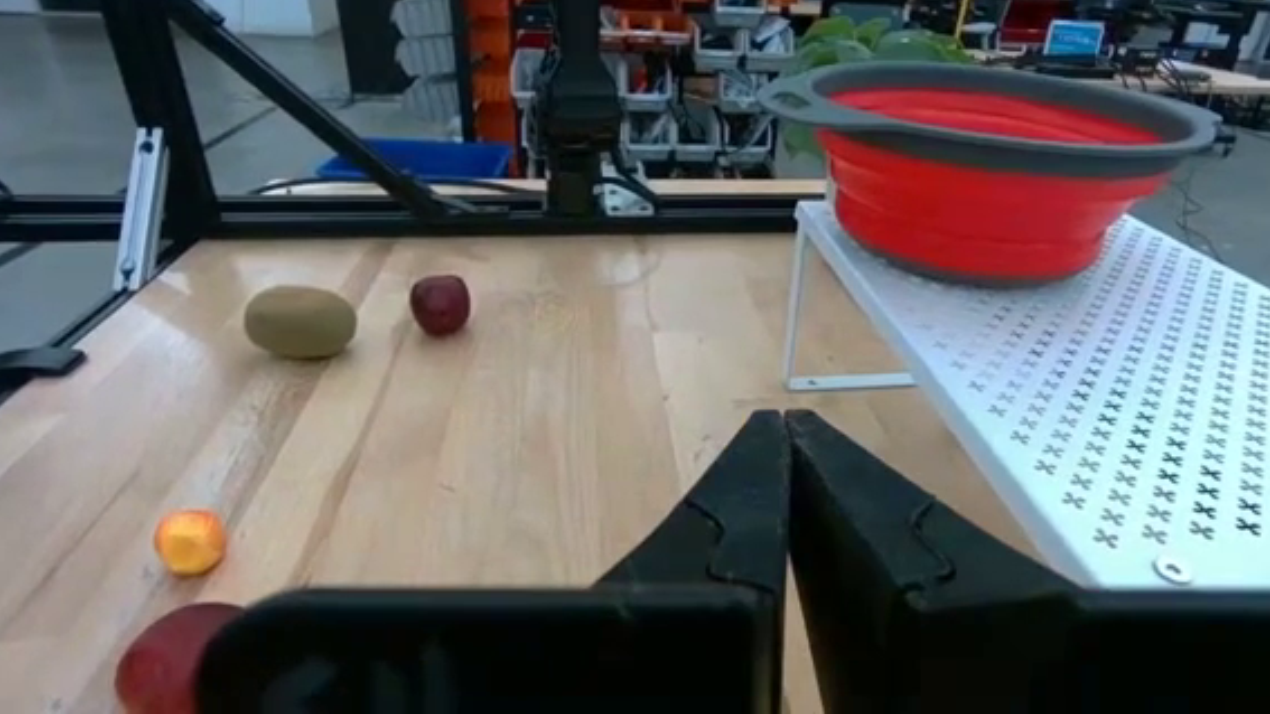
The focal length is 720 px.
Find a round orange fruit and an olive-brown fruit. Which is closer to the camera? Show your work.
Round orange fruit: pixel (191, 536), depth: about 33.8 cm
Olive-brown fruit: pixel (299, 321), depth: about 49.8 cm
Depths: 33.8 < 49.8
Answer: round orange fruit
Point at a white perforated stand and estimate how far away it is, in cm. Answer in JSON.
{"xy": [1181, 421], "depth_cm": 26.1}
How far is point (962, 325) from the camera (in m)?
0.32
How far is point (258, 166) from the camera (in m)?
3.27
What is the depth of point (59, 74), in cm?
435.0
